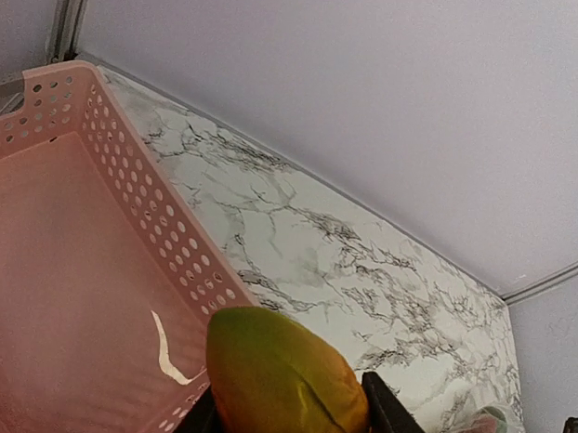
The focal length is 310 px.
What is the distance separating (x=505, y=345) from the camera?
0.64 metres

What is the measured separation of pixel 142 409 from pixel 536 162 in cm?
62.3

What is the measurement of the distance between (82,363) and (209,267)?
0.422 feet

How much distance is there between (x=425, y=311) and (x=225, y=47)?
491 millimetres

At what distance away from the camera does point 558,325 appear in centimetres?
62.4

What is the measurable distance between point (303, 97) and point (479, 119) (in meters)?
0.25

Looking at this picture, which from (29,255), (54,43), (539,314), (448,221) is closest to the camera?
(29,255)

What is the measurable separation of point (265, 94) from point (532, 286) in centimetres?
90.6

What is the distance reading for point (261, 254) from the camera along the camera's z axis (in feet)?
1.11

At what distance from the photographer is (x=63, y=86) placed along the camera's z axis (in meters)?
0.21

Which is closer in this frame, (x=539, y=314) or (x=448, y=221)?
(x=448, y=221)

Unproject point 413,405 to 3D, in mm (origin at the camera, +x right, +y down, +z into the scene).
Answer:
(172, 262, 357)

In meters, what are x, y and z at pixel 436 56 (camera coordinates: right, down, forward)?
(0.176, -0.195, 0.316)

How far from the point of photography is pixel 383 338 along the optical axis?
38.6cm

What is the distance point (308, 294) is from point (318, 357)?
0.926 feet

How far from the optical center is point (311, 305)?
13.60 inches

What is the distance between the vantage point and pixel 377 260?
18.00 inches

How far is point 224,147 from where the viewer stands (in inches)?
15.08

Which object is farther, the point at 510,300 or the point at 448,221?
the point at 510,300

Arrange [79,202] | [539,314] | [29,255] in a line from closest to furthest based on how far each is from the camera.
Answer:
[29,255], [79,202], [539,314]

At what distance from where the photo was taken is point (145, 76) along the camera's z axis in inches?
14.19

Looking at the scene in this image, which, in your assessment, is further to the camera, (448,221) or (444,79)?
(448,221)

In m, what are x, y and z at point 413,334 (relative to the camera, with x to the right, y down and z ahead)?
(0.191, 0.180, 0.429)
